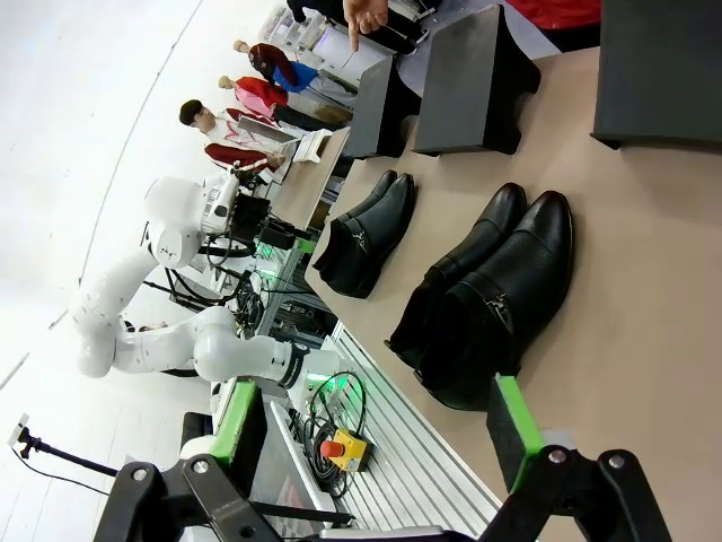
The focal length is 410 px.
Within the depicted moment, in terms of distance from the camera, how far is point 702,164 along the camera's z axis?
28.8cm

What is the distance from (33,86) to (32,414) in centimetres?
336.4

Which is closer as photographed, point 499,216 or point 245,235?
point 499,216

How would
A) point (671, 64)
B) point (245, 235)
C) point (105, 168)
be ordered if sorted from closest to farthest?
1. point (671, 64)
2. point (245, 235)
3. point (105, 168)

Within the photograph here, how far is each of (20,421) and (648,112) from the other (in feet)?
3.12

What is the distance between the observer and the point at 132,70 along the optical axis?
347.3 cm

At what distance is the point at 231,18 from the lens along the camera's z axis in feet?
12.41

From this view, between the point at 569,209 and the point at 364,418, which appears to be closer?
the point at 569,209

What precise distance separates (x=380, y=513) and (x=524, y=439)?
2.481ft

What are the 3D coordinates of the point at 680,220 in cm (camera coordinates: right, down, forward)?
(30.4, -5.5, 30.3)

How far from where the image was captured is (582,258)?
15.95 inches

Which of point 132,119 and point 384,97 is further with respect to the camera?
point 132,119

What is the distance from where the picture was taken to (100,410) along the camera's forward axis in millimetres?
2641

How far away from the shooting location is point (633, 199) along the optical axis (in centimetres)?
36.0

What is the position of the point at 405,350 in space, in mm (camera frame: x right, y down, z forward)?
(54, 88, 495)

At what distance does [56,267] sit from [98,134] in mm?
1456

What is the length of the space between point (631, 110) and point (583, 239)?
0.507ft

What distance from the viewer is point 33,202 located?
3.25 meters

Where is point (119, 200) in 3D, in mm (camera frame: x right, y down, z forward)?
(-2532, -818, 3696)

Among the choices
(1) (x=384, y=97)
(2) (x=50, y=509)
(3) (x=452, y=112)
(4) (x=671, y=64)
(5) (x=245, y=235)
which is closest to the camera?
(4) (x=671, y=64)

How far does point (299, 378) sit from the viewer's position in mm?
1055

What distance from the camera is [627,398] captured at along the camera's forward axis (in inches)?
11.95

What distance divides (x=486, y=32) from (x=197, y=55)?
4291 mm
